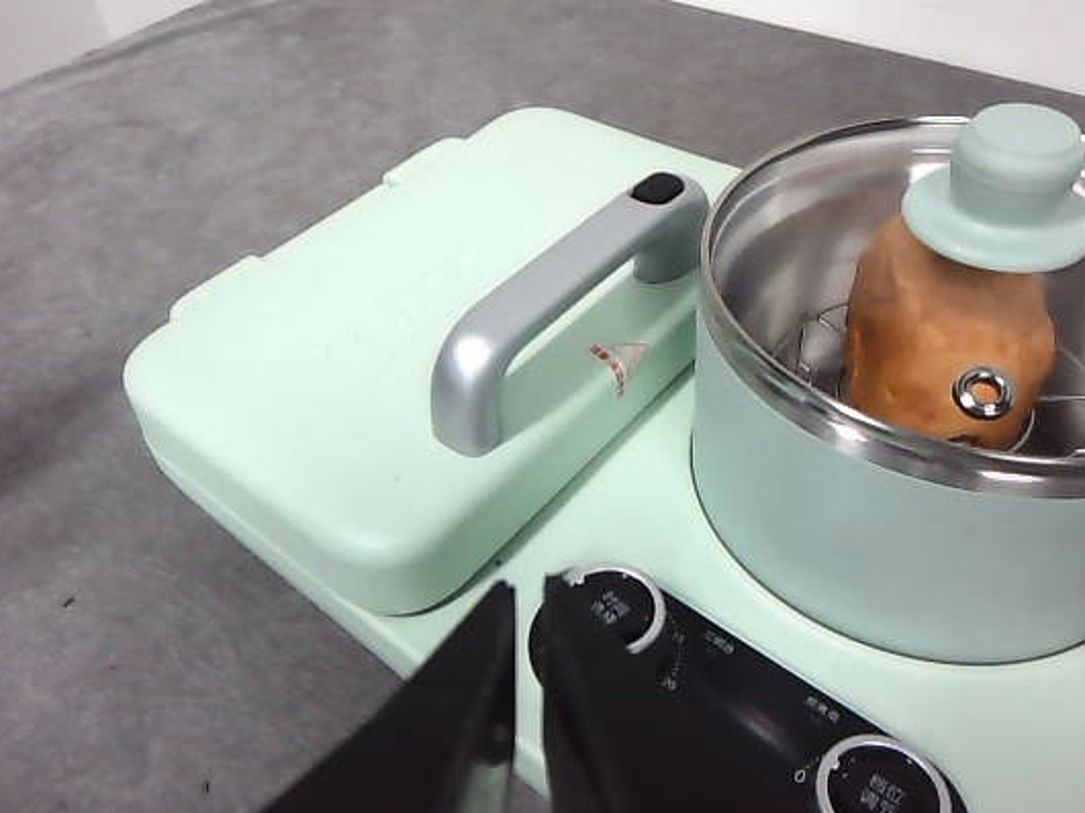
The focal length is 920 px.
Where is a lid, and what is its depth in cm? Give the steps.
Pixel: (1002, 209)
Edge pixels: (1000, 105), (1000, 270)
Span in the image = 270 - 105 = 165 px
Real span ≈ 4.2 cm
Distance = focal length · real span / span in the image = 920 · 4.2 / 165 = 23.4 cm
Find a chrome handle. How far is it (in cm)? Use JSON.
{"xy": [652, 223], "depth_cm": 32.6}
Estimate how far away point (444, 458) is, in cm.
30.3
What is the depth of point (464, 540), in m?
0.294
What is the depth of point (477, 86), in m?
0.688
